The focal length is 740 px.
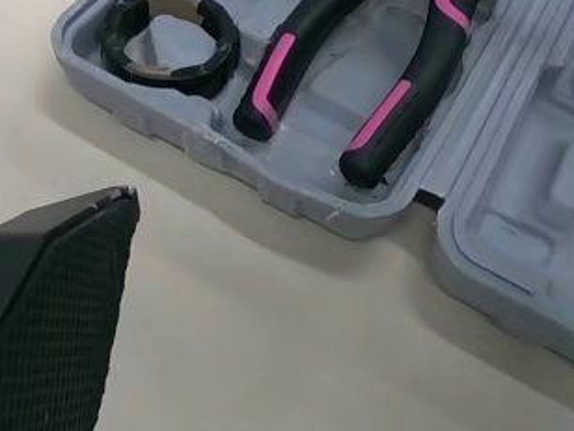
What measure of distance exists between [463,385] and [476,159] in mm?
64

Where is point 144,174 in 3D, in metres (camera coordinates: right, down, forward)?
(-0.041, -0.012, 0.212)

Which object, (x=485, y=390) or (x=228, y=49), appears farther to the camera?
(x=228, y=49)

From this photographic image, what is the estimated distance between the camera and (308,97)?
8.97 inches

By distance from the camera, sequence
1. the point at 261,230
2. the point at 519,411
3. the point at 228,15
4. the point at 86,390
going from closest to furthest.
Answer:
the point at 86,390 < the point at 519,411 < the point at 261,230 < the point at 228,15

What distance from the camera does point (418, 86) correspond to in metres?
0.209

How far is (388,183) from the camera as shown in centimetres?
21.2

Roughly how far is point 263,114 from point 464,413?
0.311 ft

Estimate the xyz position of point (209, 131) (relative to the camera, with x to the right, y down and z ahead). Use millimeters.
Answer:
(-21, -23, 200)

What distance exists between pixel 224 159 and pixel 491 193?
7.7 cm

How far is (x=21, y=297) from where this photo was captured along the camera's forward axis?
0.069 m

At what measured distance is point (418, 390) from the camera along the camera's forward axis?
0.612ft

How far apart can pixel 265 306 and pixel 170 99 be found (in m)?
0.066

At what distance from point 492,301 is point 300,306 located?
50 millimetres

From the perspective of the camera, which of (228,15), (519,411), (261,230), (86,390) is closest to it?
(86,390)

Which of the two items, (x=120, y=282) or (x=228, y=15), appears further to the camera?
(x=228, y=15)

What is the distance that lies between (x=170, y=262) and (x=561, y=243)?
110 mm

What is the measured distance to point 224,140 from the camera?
0.652 feet

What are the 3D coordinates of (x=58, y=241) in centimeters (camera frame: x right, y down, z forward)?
(-2.4, 0.3, 7.7)

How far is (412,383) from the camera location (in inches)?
7.39

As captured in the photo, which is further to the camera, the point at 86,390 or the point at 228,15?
the point at 228,15

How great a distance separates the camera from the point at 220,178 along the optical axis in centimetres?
21.4

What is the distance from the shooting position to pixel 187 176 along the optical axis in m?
0.213
